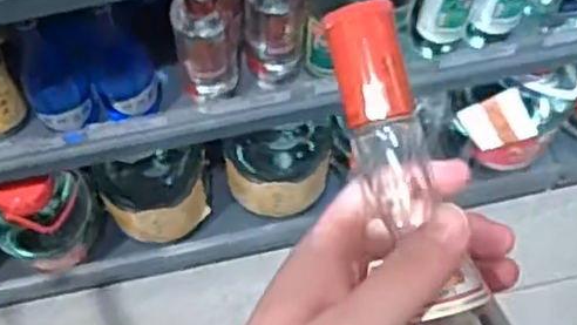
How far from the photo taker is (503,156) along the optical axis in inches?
50.10

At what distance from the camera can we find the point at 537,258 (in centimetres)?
150.6

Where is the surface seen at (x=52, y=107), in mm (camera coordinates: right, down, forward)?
(-283, -66, 963)

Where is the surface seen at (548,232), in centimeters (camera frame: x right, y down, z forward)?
(46.3, 12.8, 149.7)

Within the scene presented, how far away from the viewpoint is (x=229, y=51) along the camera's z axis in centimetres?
97.0

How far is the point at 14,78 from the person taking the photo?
0.94 metres

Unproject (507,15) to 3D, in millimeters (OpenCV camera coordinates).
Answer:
(261, -175, 1022)

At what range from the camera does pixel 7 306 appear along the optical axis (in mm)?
1398

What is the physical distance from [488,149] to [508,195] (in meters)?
0.20

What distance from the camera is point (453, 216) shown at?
0.30 meters

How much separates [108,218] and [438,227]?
1.07 meters

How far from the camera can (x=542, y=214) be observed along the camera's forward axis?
58.63 inches

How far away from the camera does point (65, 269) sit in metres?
1.30

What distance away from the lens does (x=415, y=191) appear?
34.4 centimetres

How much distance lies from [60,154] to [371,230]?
0.75m
